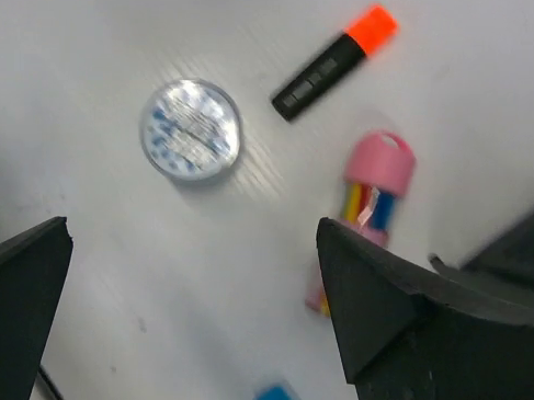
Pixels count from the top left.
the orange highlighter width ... 24 mm
